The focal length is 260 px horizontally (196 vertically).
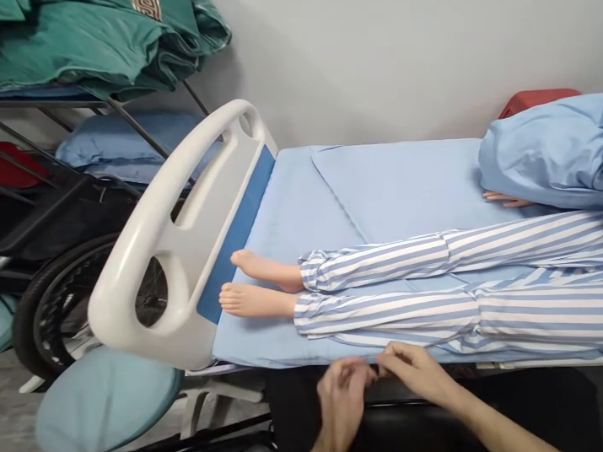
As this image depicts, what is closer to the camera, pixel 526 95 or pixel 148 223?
pixel 148 223

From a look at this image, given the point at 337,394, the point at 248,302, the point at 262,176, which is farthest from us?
the point at 262,176

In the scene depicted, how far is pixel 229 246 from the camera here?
2.181 feet

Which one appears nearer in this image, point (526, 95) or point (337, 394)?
point (337, 394)

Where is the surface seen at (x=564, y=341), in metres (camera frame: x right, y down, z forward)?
(0.454, 0.265, 0.349)

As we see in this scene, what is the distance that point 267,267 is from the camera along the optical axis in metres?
0.534

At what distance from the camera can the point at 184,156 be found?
0.575m

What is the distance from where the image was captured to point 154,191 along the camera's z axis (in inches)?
19.95

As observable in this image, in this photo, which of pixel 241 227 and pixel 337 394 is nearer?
pixel 337 394

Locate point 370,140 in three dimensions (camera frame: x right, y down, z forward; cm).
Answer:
(37.2, -60.0, 140.9)

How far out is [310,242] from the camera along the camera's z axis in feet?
2.292

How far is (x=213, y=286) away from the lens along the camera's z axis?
0.595 metres

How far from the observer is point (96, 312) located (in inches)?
15.73

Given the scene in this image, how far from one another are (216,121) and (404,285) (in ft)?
2.103

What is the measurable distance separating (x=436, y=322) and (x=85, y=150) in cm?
163.1

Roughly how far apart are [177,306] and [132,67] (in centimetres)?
80.8

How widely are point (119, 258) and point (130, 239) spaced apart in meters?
0.039

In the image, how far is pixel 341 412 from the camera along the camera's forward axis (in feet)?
0.976

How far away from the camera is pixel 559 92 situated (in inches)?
35.86

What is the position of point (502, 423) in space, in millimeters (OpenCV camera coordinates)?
(218, 289, 226)

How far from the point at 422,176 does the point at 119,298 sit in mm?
790

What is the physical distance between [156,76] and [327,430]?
4.164 ft

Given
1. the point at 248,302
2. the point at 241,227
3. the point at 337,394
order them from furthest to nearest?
the point at 241,227
the point at 248,302
the point at 337,394
